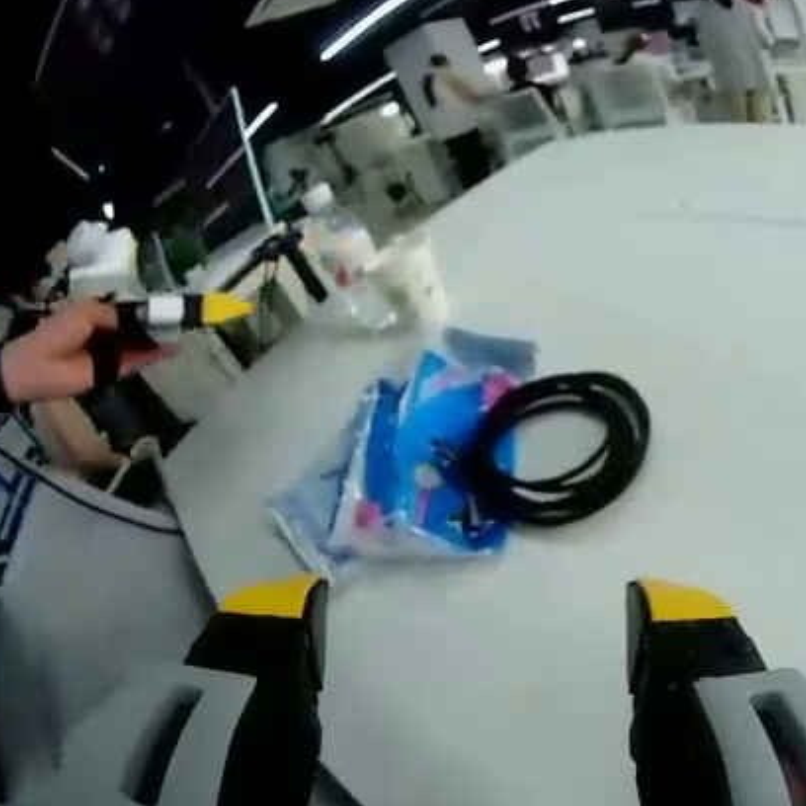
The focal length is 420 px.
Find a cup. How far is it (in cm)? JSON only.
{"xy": [403, 271], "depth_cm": 38.5}
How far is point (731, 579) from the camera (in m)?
0.14
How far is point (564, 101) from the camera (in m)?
2.70
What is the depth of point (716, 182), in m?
0.45
